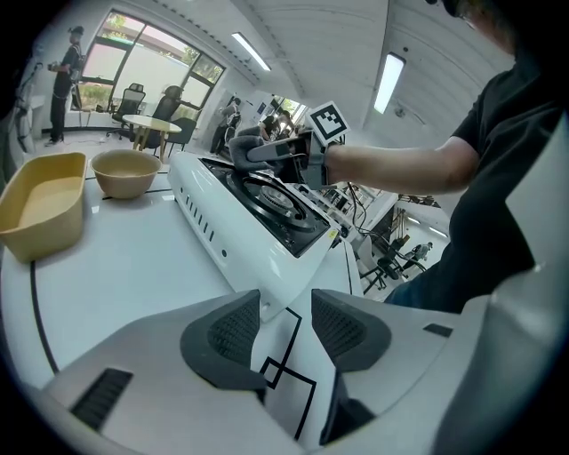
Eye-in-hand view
Given the spot at pixel (x=360, y=121) and the stove located at (x=222, y=222), return the one farther from the camera.
The spot at pixel (x=360, y=121).
From the camera, how far is the spot at pixel (x=185, y=172) (meters)?
Approx. 0.17 metres.
What's the z-distance of the spot at pixel (x=227, y=286) from the camera (meters)?
Approx. 0.16 metres.
Estimate how far the stove located at (x=222, y=222) lies from the spot at pixel (x=185, y=172) in the physical scene. Give it in meters.
Approx. 0.12 metres.
how about the spot at pixel (x=396, y=146), is it farther than 6 metres from the camera
Return a boolean.
False
Report the depth difference of the spot at pixel (x=240, y=107) with respect to the spot at pixel (x=375, y=200). Give it in meters.
Approx. 0.53 metres.
